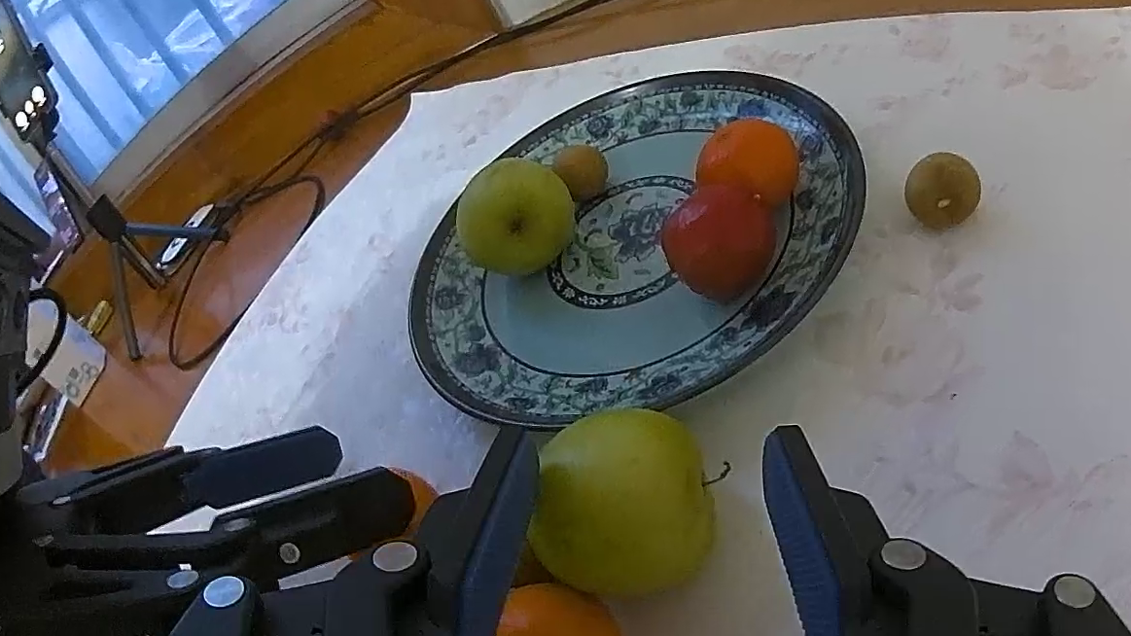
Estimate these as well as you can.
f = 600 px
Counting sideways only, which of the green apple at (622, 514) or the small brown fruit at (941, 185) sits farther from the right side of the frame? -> the green apple
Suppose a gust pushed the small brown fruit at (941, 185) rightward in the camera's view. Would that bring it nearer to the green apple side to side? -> no
